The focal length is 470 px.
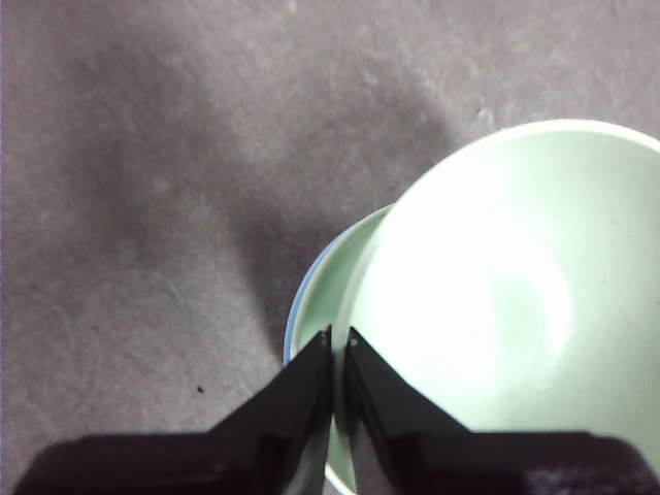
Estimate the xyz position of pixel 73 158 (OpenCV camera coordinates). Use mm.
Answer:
(-134, -46, 239)

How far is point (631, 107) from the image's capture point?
0.328 meters

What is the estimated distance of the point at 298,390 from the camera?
0.094m

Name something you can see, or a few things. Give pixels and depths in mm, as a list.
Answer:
- held bowl [505,299]: 175 mm

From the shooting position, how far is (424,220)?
15.6 centimetres

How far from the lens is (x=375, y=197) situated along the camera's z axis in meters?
0.276

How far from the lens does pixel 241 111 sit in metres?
0.264

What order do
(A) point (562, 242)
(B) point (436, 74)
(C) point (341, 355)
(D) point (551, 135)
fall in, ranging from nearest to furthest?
(C) point (341, 355) → (D) point (551, 135) → (A) point (562, 242) → (B) point (436, 74)

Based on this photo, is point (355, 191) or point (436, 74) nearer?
point (355, 191)

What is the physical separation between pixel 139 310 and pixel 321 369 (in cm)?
16.4

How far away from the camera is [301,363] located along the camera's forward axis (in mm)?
106

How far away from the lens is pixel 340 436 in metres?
0.118

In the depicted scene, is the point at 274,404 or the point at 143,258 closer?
the point at 274,404

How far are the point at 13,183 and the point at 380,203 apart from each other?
0.190 meters

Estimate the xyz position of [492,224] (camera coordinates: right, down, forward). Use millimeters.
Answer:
(55, -8, 166)

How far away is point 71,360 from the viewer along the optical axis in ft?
0.743

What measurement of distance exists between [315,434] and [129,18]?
0.829 feet

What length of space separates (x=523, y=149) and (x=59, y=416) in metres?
0.232
